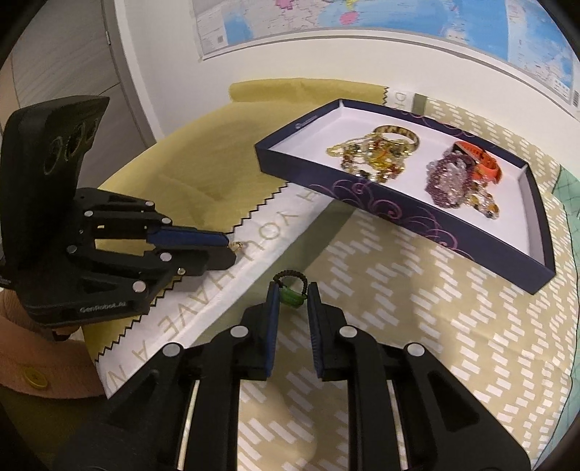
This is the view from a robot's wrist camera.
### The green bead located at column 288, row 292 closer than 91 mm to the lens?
No.

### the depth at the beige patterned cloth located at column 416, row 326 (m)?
0.109 m.

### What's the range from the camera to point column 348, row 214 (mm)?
175 mm.

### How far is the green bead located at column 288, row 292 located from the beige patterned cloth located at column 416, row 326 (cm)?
8.0 cm.

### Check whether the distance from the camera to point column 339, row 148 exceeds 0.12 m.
Yes.

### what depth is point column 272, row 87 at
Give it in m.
0.429 m.

